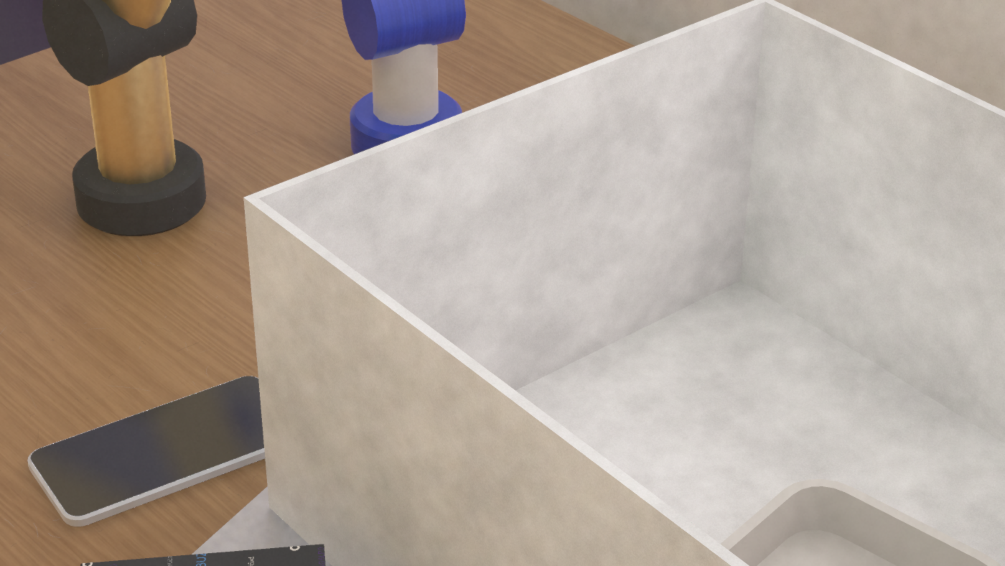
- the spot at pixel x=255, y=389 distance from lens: 1.261 m
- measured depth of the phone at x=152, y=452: 1.207 m
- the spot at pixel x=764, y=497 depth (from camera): 1.180 m
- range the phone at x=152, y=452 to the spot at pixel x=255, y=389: 0.087 m
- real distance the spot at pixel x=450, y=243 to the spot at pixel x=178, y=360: 0.242 m
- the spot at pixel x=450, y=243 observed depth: 1.165 m
